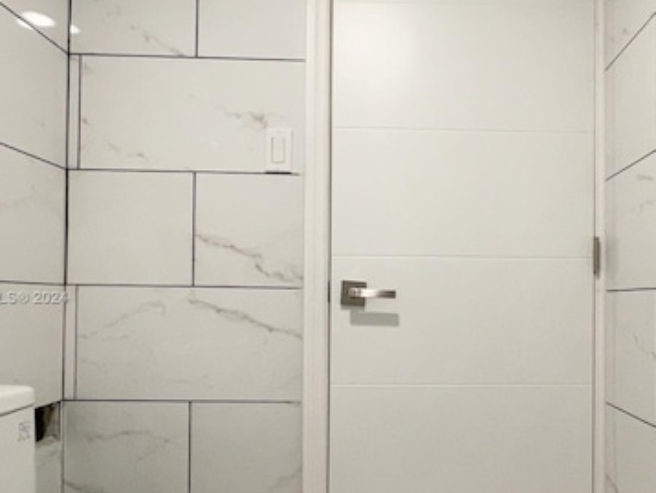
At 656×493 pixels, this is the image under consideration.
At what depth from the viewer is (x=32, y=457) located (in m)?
1.18

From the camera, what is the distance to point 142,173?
1.60 meters

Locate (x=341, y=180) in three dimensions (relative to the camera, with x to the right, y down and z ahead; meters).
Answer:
(0.04, -0.17, 1.53)

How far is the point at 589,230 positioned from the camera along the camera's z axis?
145 cm

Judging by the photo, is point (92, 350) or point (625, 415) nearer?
point (625, 415)

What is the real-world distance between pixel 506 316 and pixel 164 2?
1.19 meters

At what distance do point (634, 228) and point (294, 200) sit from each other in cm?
84

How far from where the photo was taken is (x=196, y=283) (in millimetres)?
1561

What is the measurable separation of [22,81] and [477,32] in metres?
1.08

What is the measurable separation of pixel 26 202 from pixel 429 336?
990mm

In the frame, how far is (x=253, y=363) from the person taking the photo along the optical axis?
153 centimetres

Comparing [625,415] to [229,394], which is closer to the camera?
[625,415]

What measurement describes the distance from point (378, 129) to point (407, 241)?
0.98ft

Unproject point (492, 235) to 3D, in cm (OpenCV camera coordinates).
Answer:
(43, -3, 148)

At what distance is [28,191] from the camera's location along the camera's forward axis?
1.47m

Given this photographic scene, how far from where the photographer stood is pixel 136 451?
1.55 meters

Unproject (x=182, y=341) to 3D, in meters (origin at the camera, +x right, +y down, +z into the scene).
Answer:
(-0.36, 0.25, 1.55)

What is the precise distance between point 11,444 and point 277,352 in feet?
1.96

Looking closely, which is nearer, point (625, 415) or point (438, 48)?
point (625, 415)

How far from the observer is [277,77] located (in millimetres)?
1589

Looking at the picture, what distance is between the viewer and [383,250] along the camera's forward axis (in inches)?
59.2
